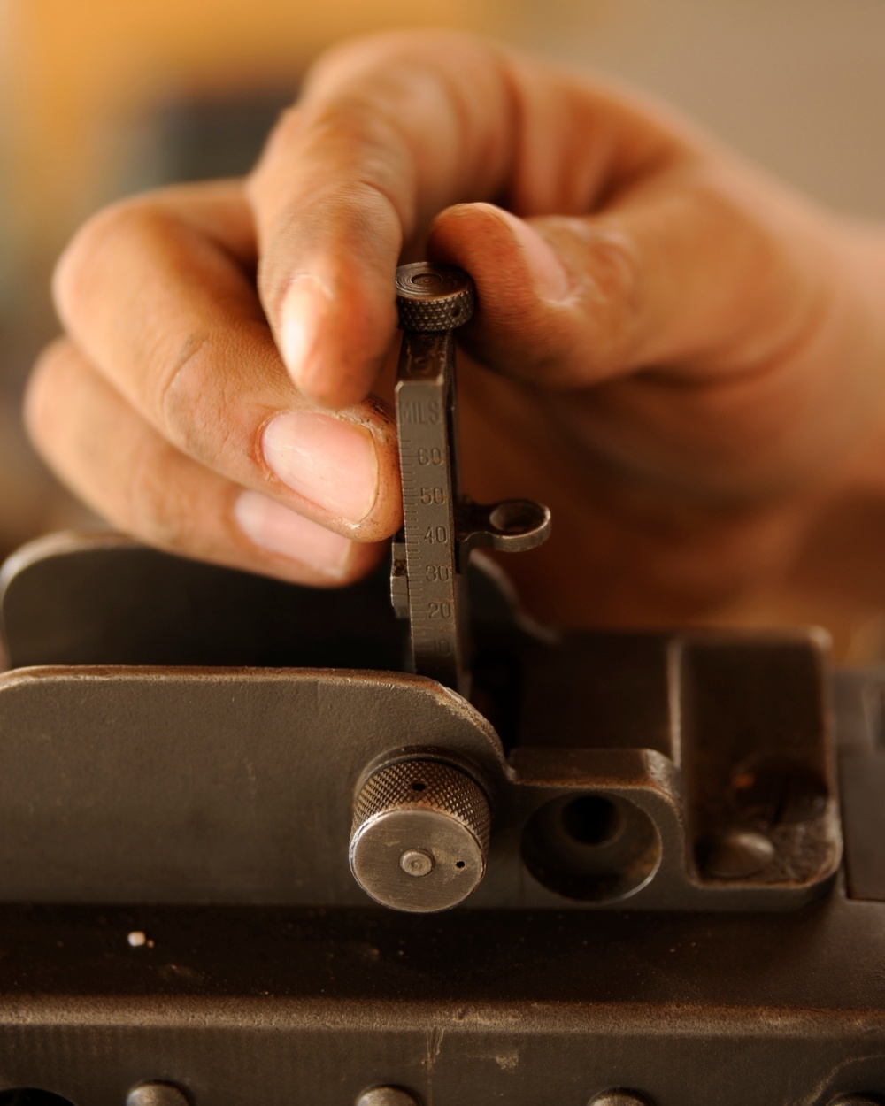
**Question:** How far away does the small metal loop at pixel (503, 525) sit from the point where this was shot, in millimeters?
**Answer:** That's 236 millimeters.

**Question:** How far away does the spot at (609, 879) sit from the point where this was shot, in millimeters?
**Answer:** That's 244 millimeters.

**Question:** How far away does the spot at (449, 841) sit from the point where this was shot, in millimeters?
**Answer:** That's 225 millimeters.

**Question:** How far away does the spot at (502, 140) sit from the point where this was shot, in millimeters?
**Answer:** That's 322 millimeters.

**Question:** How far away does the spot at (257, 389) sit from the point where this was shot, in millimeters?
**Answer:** That's 241 millimeters.

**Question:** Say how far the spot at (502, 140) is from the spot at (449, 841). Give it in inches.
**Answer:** Just about 6 inches.

